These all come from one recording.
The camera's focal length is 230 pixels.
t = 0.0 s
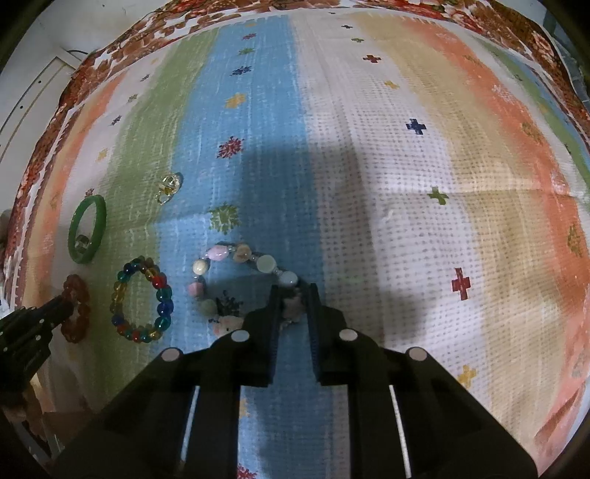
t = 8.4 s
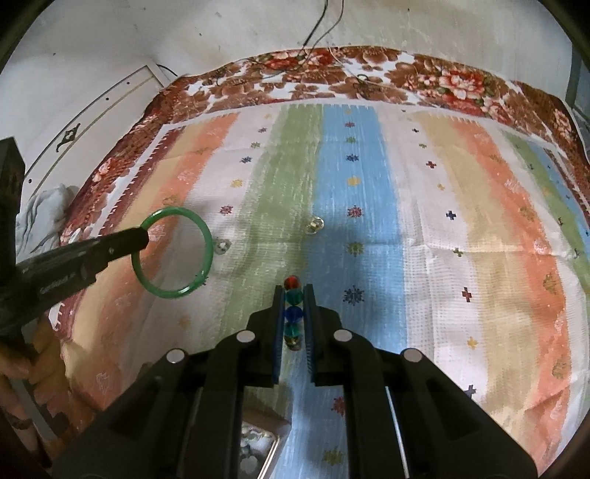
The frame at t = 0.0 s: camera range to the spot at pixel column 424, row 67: 16.7 centimetres
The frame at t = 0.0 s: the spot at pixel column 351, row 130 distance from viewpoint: 14.7 centimetres
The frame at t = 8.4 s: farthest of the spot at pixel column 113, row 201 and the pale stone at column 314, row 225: the spot at pixel column 113, row 201
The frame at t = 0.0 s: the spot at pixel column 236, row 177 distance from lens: 14.8 centimetres
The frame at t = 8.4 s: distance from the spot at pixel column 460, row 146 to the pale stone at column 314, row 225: 36.6 centimetres
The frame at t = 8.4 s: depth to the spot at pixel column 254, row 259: 28.3 centimetres
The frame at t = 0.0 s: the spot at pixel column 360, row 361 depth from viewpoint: 6.3 centimetres
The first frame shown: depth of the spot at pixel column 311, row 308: 9.8 centimetres
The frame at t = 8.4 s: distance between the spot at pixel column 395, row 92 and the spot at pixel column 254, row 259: 61.8 centimetres
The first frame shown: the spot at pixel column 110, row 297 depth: 13.6 centimetres
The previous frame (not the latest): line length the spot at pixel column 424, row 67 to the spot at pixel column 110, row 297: 38.3 centimetres
